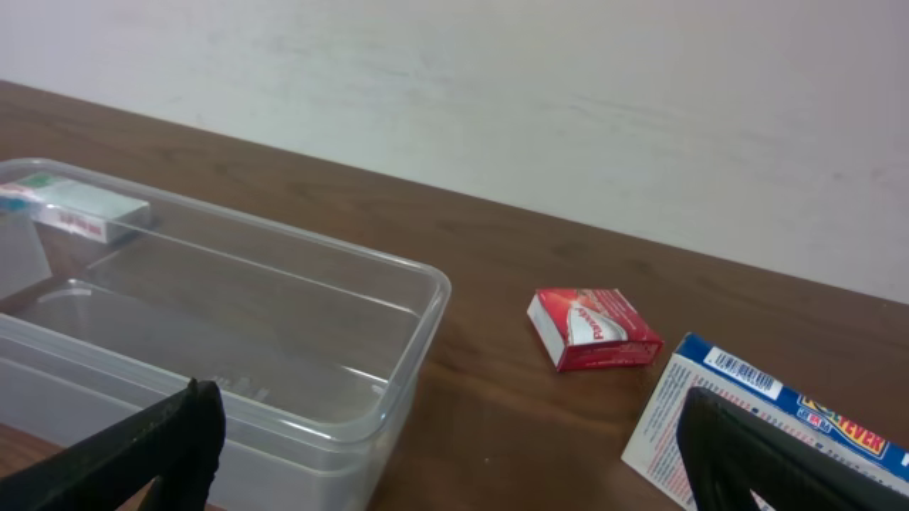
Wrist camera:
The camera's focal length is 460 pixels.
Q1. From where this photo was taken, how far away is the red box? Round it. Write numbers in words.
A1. thirty-five centimetres

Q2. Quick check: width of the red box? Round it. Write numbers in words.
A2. nine centimetres

